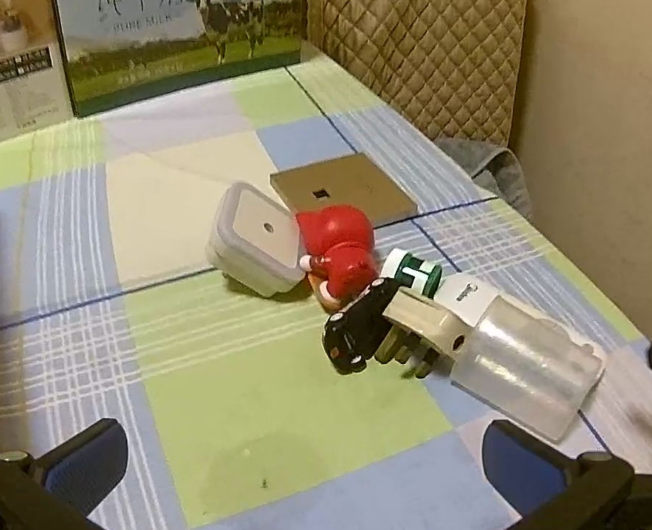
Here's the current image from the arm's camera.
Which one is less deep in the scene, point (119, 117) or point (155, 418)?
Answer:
Point (155, 418) is in front.
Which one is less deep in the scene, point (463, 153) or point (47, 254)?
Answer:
Point (47, 254) is in front.
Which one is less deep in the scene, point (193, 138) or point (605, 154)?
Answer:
Point (193, 138) is in front.
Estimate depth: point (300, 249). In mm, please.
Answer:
Its depth is about 356 mm.
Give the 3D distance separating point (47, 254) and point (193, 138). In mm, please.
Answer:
Somewhere around 186 mm.
